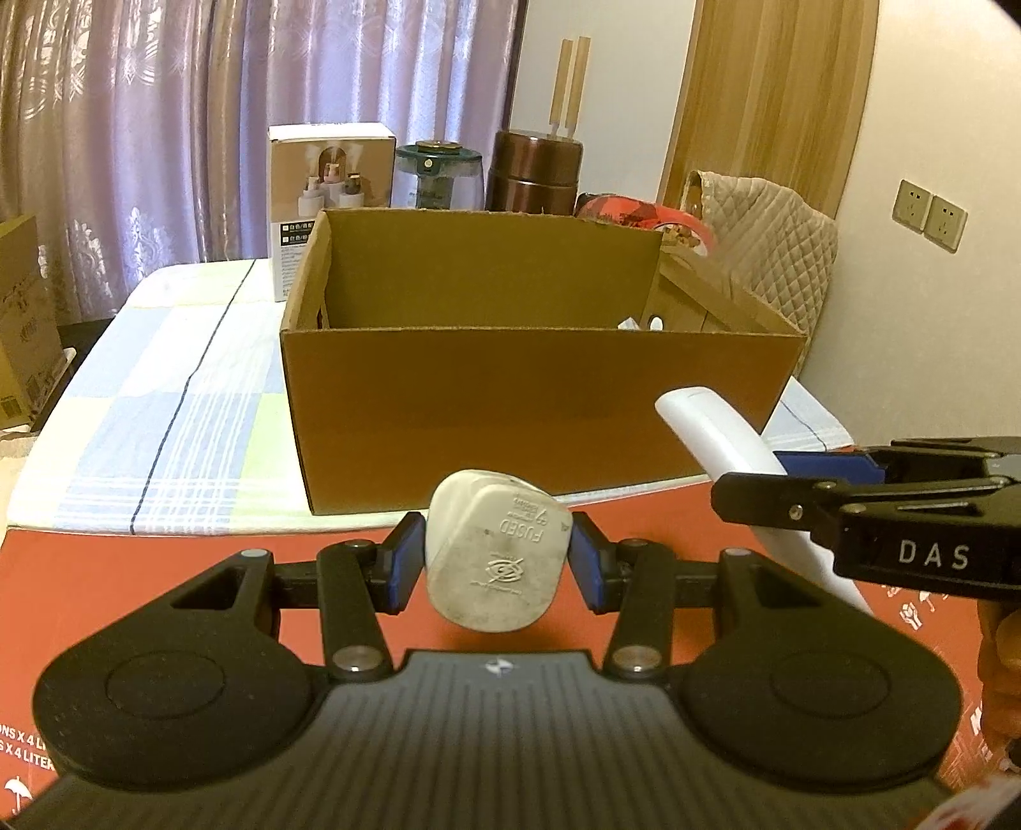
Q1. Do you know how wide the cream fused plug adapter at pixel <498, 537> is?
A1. 4.2 centimeters

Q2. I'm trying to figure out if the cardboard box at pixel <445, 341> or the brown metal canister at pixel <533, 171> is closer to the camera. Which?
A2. the cardboard box

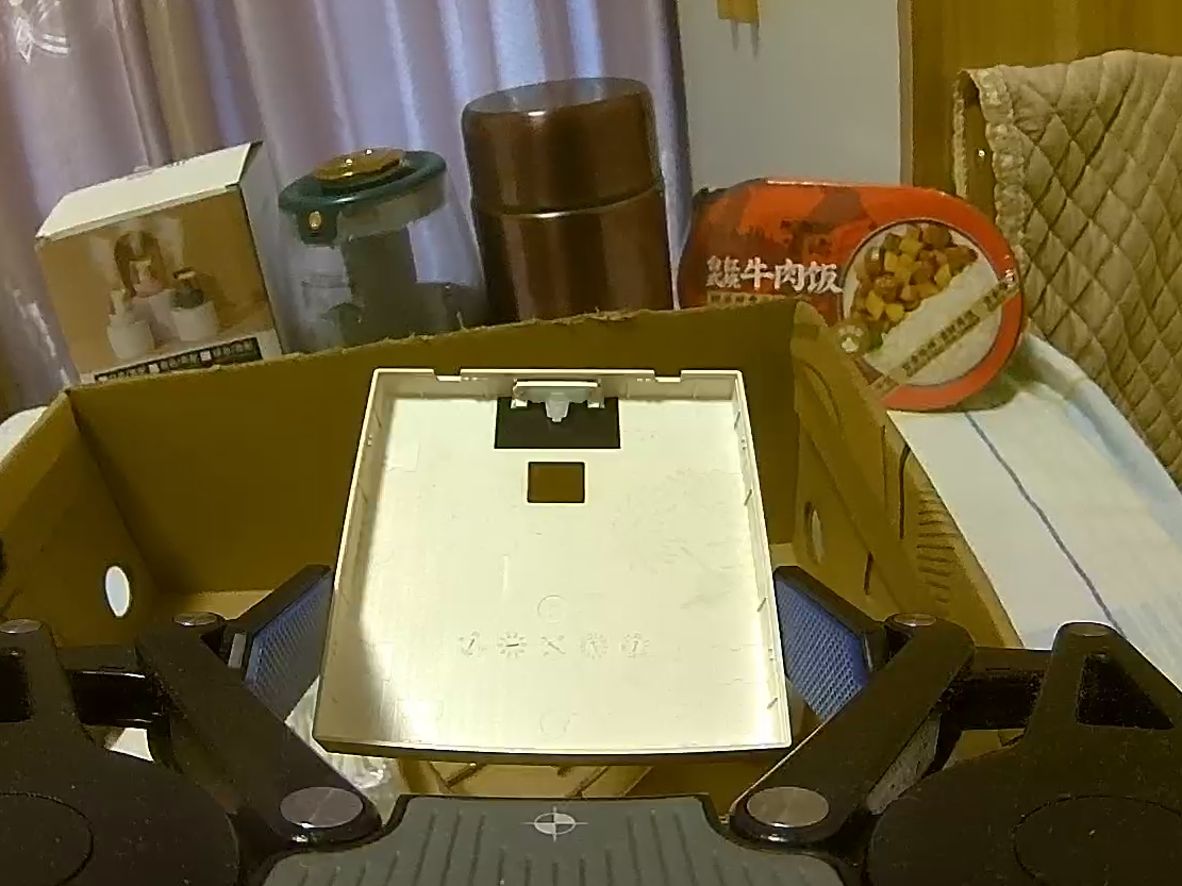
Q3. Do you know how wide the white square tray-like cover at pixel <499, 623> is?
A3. 7.7 centimeters

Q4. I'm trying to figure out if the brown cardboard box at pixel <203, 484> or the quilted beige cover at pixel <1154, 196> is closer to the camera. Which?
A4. the brown cardboard box

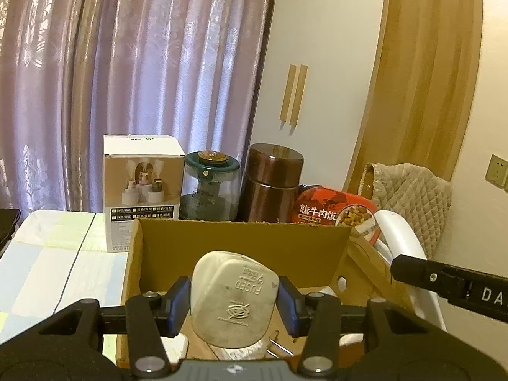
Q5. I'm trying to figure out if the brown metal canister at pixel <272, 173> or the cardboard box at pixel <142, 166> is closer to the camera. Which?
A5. the cardboard box

